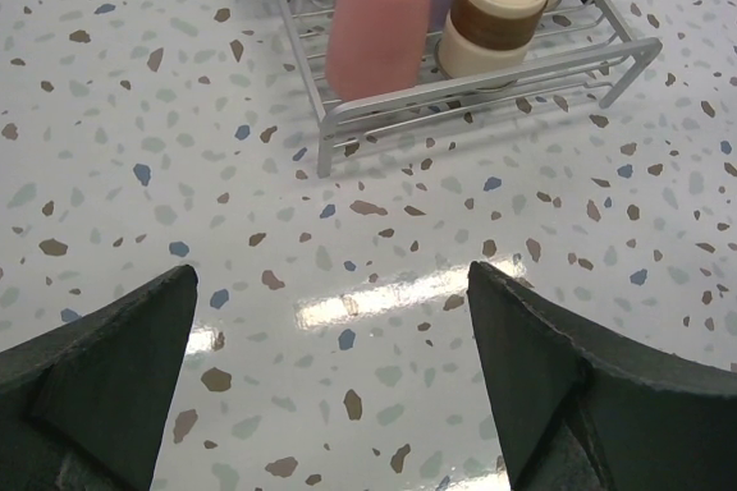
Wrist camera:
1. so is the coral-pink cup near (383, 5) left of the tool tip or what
no
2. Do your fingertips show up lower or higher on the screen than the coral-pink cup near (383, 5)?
The fingertips are lower in the image.
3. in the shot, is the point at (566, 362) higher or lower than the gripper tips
The point at (566, 362) is lower in the shot.
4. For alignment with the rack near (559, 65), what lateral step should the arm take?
Estimate: 6.6 in to the right.
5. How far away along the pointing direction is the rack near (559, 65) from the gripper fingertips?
Close to 9.9 in.
